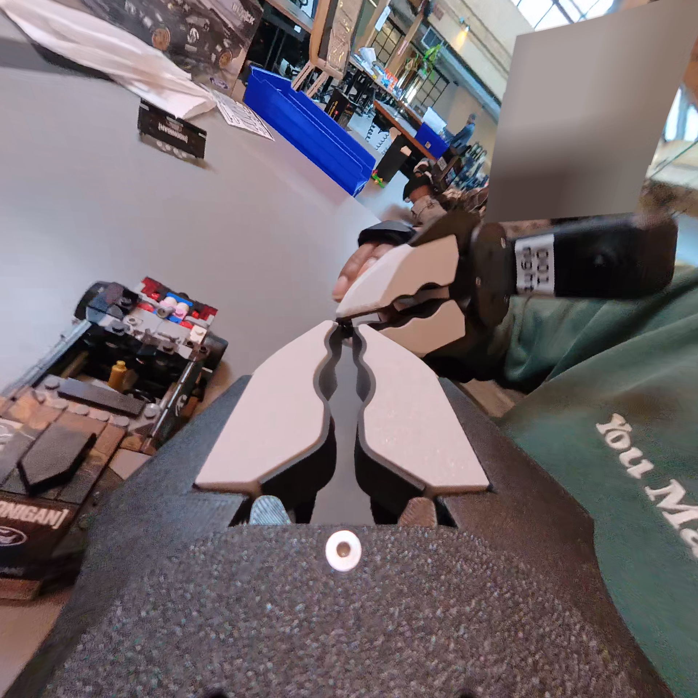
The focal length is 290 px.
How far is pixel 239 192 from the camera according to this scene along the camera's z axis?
37.1 centimetres

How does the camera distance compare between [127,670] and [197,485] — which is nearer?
[127,670]

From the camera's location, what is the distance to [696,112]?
11.738 feet

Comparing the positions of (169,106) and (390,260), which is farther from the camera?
(169,106)

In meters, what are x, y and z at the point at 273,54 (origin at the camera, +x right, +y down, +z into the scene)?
(-0.823, -3.211, 3.195)

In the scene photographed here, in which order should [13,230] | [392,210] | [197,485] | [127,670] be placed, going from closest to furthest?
1. [127,670]
2. [197,485]
3. [13,230]
4. [392,210]

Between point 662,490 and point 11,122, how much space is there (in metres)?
0.519

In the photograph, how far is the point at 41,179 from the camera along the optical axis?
217 millimetres

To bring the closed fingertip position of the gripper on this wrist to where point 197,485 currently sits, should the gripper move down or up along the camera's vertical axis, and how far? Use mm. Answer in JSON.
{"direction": "down", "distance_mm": 39}

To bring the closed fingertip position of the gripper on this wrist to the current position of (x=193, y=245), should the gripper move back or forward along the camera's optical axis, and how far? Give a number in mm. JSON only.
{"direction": "forward", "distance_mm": 126}

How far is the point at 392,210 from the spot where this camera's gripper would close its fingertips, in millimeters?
936

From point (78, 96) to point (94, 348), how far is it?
0.324 metres

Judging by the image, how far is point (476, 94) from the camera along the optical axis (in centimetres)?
483.9

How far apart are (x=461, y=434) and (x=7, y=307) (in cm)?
23.4

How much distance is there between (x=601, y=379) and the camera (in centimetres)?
25.0

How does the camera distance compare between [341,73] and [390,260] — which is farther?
[341,73]

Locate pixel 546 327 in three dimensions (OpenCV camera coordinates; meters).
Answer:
(0.241, -0.026, 0.357)

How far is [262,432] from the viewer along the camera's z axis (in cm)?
7.5

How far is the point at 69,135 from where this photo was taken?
0.849 ft

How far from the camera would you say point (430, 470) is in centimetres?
6.6

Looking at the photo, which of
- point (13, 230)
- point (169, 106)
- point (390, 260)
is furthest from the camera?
point (169, 106)

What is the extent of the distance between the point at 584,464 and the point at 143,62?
612 mm

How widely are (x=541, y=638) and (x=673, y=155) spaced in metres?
6.987

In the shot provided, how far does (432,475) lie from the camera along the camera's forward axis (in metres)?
0.065

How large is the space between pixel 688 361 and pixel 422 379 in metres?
0.256

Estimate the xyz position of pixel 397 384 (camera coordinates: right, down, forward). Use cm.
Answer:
(1.5, 1.1, 9.1)

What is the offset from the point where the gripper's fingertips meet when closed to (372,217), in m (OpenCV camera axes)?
(0.053, -0.278, 0.497)
